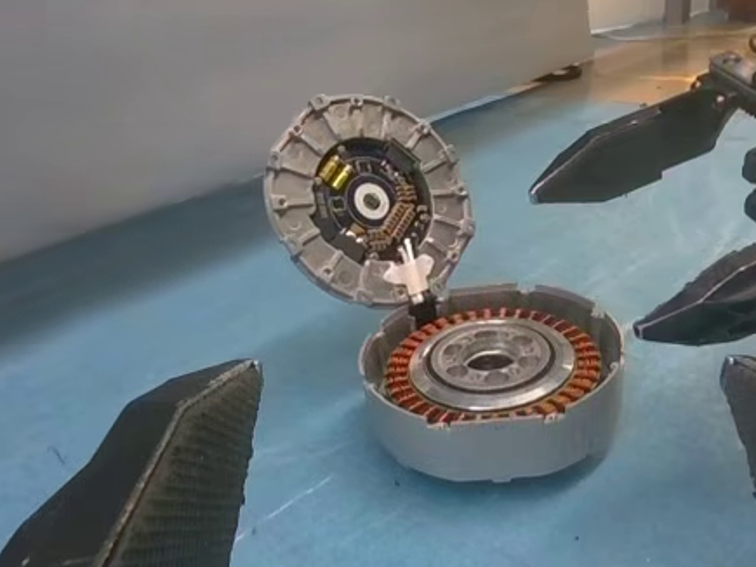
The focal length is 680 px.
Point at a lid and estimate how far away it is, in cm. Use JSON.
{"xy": [367, 190], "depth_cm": 27.6}
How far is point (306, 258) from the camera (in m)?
0.267
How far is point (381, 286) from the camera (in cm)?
27.5
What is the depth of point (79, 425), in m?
0.308
